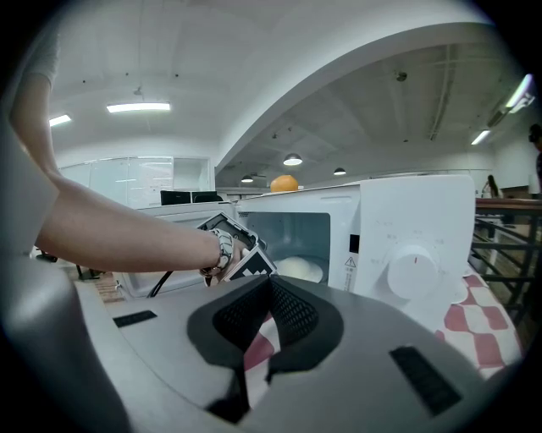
- hey which is further back, the spot at pixel (252,247) or the spot at pixel (373,228)
- the spot at pixel (252,247)
- Depth-wise, which is further back, the spot at pixel (230,169) or the spot at pixel (279,231)?
- the spot at pixel (230,169)
- What's the range from the camera to the spot at pixel (290,101) in centimetres? Say it as you would aloud.
- one hundred twelve centimetres
- Estimate how far the spot at pixel (330,180) lies from the spot at pixel (373,228) in the physical scene. Give it in centimetres. Say it as you would aloud.
- five hundred ninety-four centimetres
- What depth would a depth sensor at the camera report for the spot at pixel (330,180) in centimetres? Say it as you would aloud.
- five hundred twenty-five centimetres
- Determine the distance from the spot at pixel (252,247) to the spot at pixel (230,169). Give it in centimetres. Say it as you would aloud.
- five hundred thirty-four centimetres
- Checking: how far is the spot at pixel (263,218) from my camera right now in centimetres? Say it as you would aloud.
- forty-five centimetres
